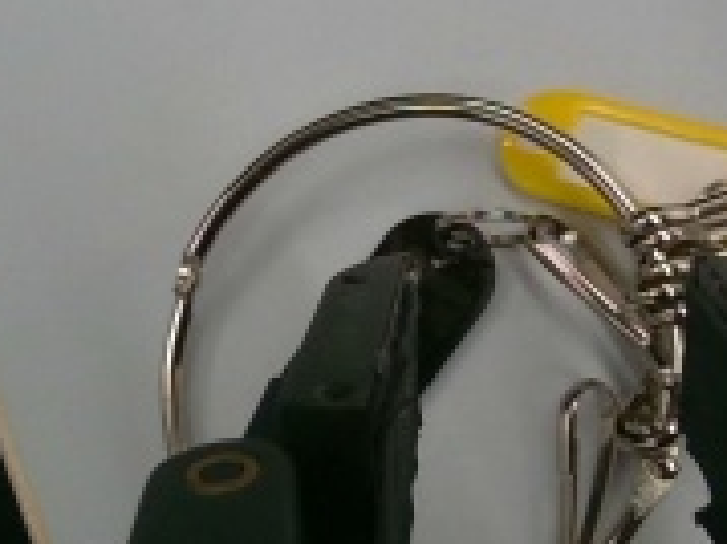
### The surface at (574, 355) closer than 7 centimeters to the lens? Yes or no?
No.

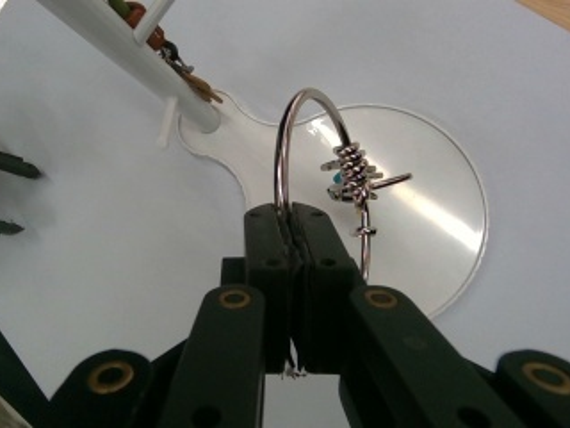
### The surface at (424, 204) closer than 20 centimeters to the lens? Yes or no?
No.

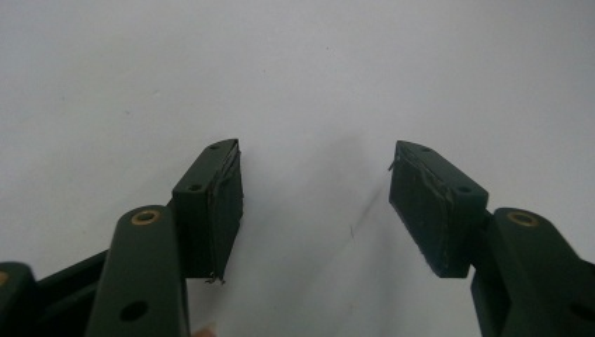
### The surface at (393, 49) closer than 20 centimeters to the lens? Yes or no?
Yes.

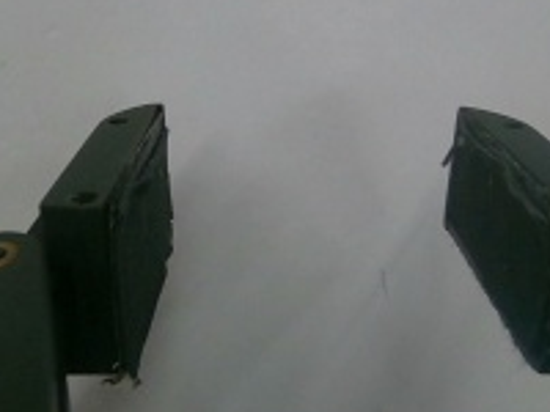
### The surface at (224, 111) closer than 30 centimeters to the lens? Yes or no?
Yes.

